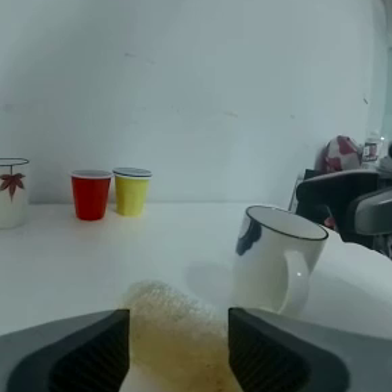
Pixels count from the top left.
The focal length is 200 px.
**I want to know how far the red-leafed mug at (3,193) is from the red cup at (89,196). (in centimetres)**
13.0 centimetres

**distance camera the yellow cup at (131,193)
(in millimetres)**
355 millimetres

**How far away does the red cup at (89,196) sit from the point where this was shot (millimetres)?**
306 millimetres

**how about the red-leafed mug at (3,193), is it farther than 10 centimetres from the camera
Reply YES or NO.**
YES

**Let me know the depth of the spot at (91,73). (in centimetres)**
33.8 centimetres

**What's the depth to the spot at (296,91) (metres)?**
0.637 metres

